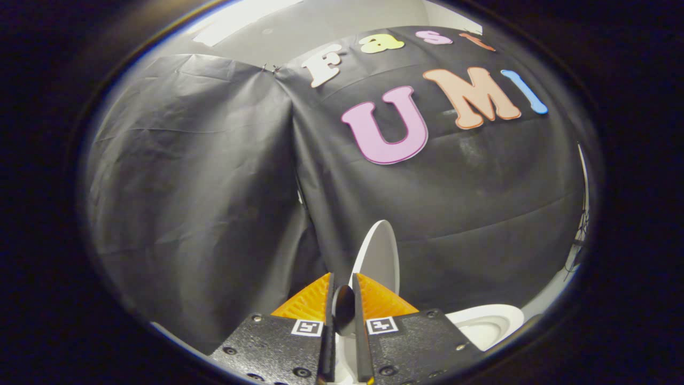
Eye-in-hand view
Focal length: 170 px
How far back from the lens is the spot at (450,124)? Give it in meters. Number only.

0.438

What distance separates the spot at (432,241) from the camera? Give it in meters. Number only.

0.452

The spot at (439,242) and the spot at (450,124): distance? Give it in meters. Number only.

0.428

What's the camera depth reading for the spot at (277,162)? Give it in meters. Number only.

0.563

